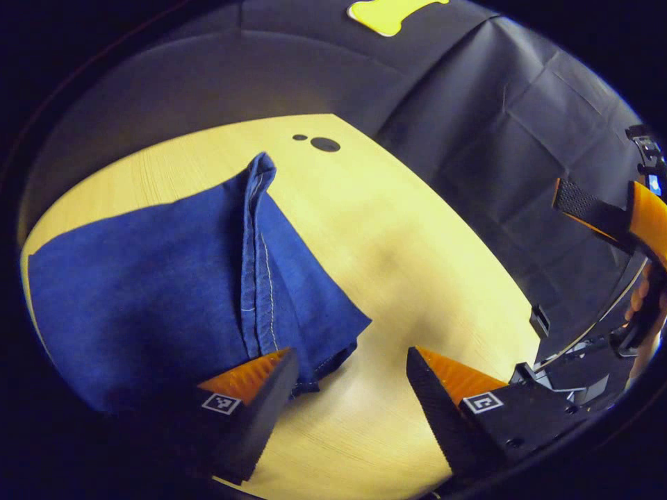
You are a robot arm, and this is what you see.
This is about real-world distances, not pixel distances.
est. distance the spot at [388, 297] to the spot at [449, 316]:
10.0 cm
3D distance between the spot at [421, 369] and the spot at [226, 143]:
37.2 cm
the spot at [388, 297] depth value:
24.4 cm
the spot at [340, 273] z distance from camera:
24.1 cm
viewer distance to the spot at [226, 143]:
27.0 cm
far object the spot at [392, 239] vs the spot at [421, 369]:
The spot at [392, 239]
